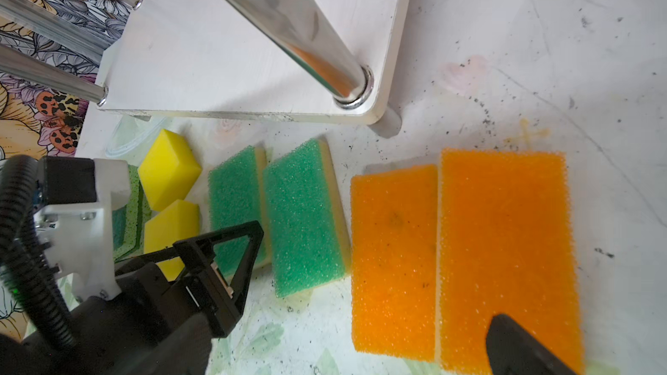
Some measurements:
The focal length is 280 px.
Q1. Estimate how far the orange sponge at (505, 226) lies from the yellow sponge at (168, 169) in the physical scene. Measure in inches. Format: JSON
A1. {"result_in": 14.6}

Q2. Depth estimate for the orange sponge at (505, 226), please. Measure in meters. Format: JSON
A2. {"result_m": 0.159}

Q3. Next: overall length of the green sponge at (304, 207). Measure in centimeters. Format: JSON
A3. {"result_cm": 11.5}

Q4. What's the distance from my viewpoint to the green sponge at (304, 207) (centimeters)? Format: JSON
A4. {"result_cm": 24.8}

